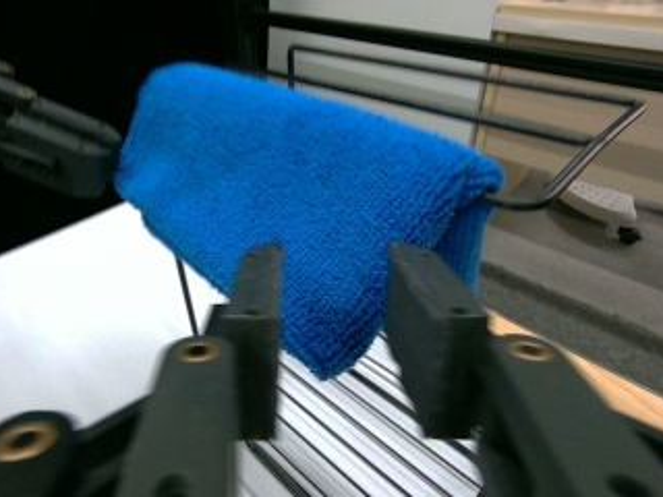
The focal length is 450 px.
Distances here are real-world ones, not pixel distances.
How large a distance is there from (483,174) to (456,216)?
0.045 feet

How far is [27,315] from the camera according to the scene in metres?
0.45

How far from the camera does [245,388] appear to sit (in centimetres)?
7.5

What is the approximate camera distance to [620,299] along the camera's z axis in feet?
4.52

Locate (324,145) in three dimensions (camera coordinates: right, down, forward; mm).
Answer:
(-3, -33, 147)

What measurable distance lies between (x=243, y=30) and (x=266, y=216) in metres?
1.45

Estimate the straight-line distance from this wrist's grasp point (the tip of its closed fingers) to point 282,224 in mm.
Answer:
41

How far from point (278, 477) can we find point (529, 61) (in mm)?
908

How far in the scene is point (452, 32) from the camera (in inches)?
50.02

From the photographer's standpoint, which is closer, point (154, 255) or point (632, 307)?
point (154, 255)

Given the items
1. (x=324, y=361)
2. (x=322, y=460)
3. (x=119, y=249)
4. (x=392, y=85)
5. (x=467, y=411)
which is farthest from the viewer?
(x=392, y=85)

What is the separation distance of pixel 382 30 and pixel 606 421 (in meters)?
1.19

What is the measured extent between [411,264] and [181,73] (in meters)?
0.15

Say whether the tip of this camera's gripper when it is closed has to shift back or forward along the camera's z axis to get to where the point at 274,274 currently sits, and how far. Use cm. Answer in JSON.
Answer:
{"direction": "back", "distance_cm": 2.4}

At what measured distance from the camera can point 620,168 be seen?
1.23 m

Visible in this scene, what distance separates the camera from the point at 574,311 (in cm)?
133.8

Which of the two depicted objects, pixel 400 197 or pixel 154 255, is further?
pixel 154 255

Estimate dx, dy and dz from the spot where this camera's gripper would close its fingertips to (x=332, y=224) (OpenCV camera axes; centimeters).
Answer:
(0.0, -1.4, 2.6)

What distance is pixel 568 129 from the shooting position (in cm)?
126.0

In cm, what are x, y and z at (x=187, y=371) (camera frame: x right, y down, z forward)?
(-2.0, 1.7, 6.1)

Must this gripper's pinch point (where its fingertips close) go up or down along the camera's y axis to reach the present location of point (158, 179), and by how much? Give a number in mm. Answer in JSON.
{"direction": "up", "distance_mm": 36}

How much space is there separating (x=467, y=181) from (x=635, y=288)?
155.3cm

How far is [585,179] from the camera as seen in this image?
1289 millimetres

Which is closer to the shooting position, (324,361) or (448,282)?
(448,282)

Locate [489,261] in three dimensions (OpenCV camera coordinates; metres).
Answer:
(0.515, 0.044, 1.520)

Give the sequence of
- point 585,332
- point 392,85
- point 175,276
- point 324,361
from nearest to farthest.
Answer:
point 324,361 → point 175,276 → point 585,332 → point 392,85

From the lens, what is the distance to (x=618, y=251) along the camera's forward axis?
61.24 inches
